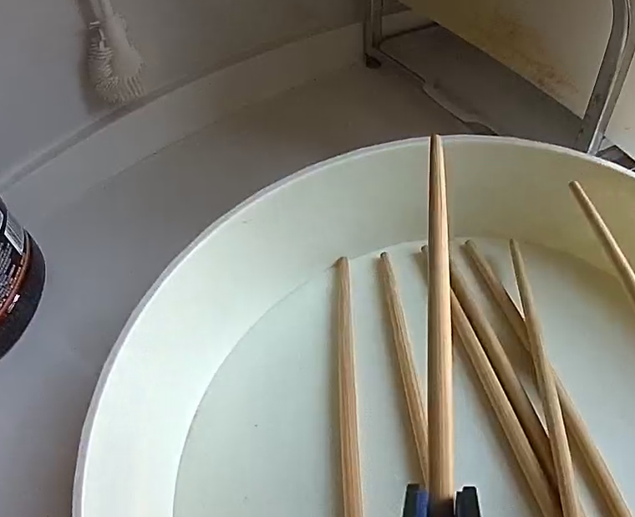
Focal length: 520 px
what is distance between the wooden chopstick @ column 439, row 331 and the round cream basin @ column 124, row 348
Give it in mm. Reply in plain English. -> Going straight from the wooden chopstick @ column 439, row 331 to the round cream basin @ column 124, row 348 covers 109 millimeters.
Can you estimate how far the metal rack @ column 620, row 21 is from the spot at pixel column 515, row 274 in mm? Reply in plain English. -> Straight-line distance, the spot at pixel column 515, row 274 to the metal rack @ column 620, row 21: 133 millimeters.
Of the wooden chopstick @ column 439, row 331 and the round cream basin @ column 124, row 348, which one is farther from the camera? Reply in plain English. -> Between the round cream basin @ column 124, row 348 and the wooden chopstick @ column 439, row 331, the greater distance from the camera belongs to the round cream basin.
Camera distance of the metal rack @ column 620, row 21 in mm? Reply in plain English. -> The camera is separated from the metal rack @ column 620, row 21 by 181 millimeters.
